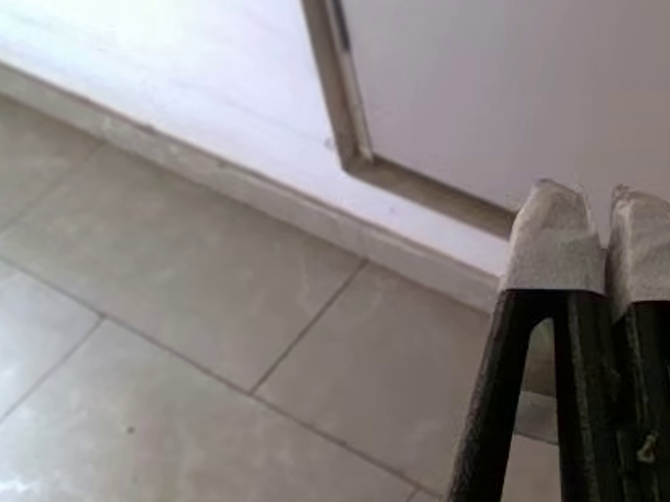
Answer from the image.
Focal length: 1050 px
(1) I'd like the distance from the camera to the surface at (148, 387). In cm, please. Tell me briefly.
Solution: The distance from the camera to the surface at (148, 387) is 160.3 cm.
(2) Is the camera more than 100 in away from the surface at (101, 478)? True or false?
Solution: false
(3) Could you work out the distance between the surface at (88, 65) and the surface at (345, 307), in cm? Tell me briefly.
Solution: As the crow flies, the surface at (88, 65) to the surface at (345, 307) is 62.6 cm.
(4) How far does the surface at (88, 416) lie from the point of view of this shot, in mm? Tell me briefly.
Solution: The camera sees the surface at (88, 416) at a depth of 1589 mm.
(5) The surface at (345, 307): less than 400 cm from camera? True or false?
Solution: true
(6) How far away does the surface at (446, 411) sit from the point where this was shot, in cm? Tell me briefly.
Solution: The camera sees the surface at (446, 411) at a depth of 147.5 cm.
